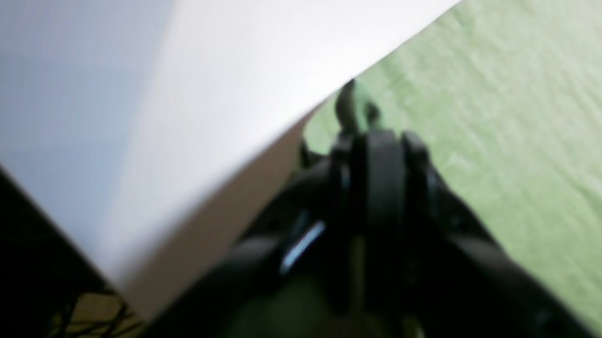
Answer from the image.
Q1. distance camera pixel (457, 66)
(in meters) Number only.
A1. 0.277

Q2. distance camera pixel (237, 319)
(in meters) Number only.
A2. 0.065

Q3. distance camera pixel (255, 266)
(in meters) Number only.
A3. 0.076

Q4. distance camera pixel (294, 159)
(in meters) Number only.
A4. 0.218

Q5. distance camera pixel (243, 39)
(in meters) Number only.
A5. 0.230

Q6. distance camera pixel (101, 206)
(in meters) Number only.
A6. 0.180

